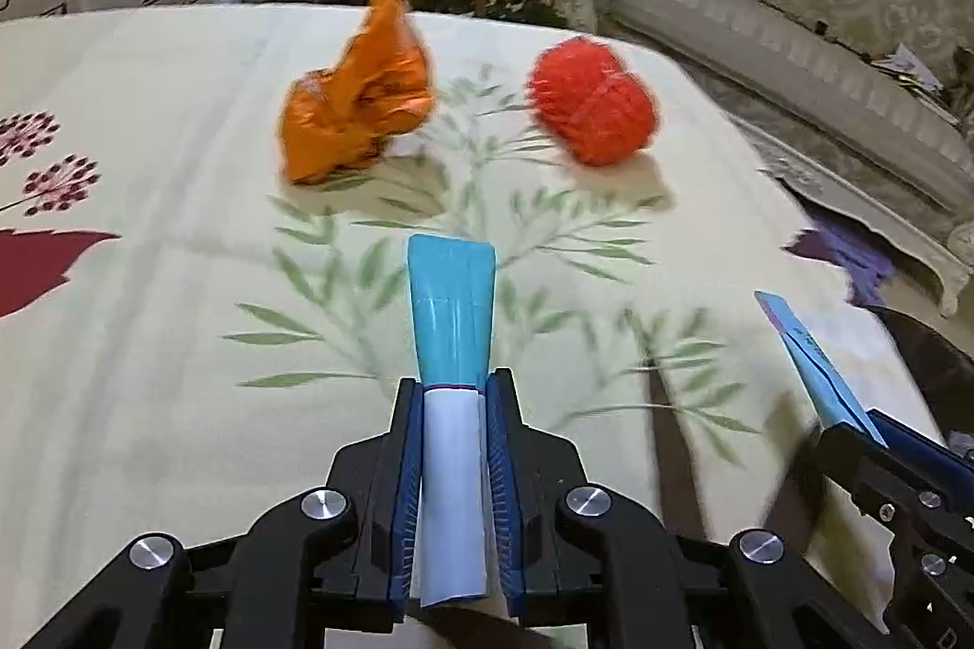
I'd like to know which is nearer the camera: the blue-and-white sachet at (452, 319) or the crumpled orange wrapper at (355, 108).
the blue-and-white sachet
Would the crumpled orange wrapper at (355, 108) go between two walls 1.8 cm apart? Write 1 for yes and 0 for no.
0
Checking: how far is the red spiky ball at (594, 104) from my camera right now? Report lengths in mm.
I'd estimate 265 mm.
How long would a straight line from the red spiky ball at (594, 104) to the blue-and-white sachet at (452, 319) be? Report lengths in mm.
That's roughly 175 mm.
